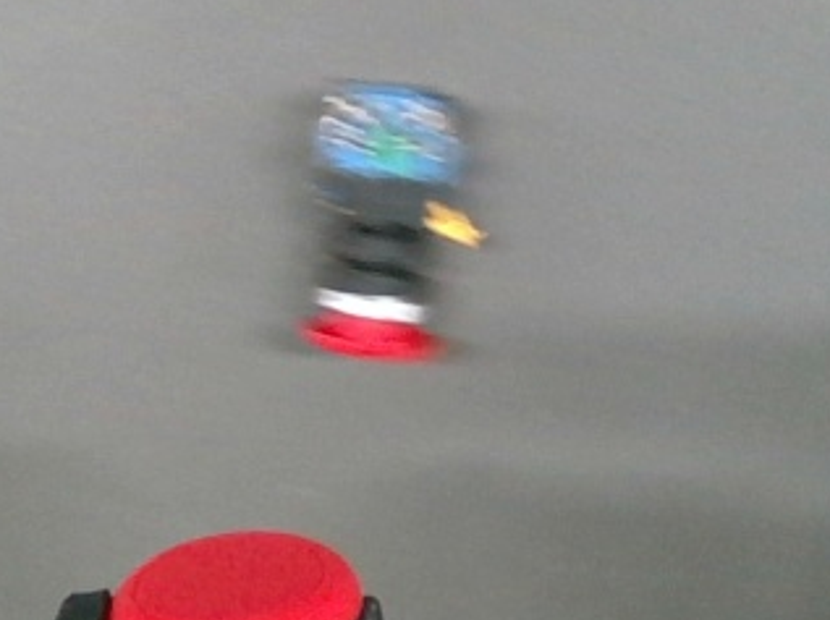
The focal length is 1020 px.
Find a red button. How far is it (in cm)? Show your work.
Pixel: (234, 616)
Endpoints: (111, 609), (360, 609)
Apparent size = 360 - 111 = 249 px
True size ≈ 3.7 cm
Distance = focal length * true size / apparent size = 1020 * 3.7 / 249 = 15.2 cm
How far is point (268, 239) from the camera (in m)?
0.319
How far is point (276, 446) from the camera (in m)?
0.335
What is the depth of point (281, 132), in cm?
31.1
